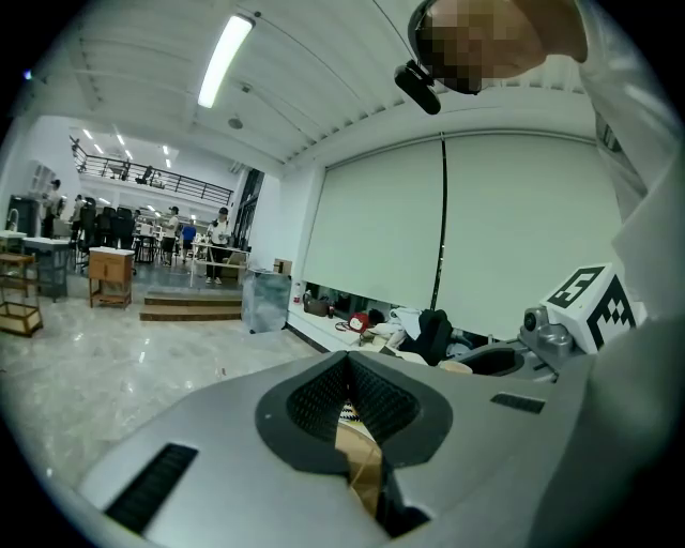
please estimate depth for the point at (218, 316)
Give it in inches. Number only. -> 73.4
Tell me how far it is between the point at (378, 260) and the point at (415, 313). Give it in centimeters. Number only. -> 64.4
